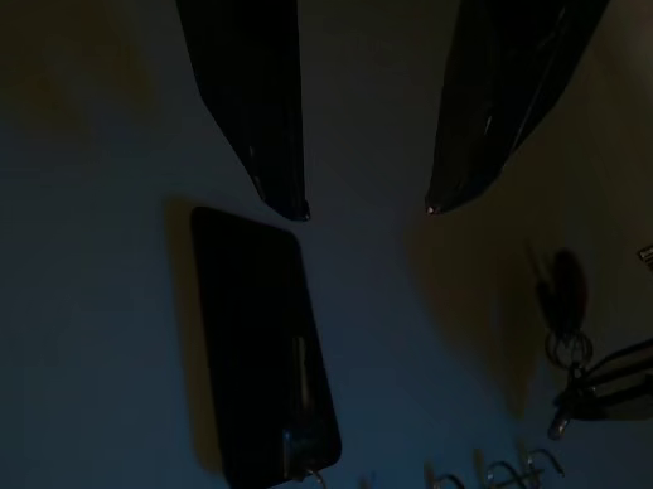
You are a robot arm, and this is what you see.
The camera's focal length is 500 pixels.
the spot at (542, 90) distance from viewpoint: 3.0 inches
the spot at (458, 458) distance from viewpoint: 9.5 inches
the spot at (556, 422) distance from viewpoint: 11.6 inches
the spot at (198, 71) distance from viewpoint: 3.0 inches
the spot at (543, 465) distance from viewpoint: 10.9 inches
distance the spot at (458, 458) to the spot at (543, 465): 2.8 inches
